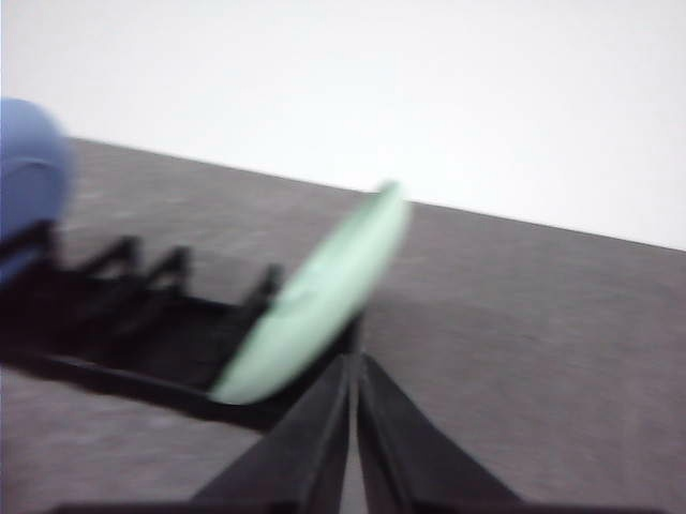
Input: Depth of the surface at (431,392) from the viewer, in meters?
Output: Approximately 0.40 m
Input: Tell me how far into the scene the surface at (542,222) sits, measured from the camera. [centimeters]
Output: Approximately 72 cm
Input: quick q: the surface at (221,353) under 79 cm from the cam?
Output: Yes
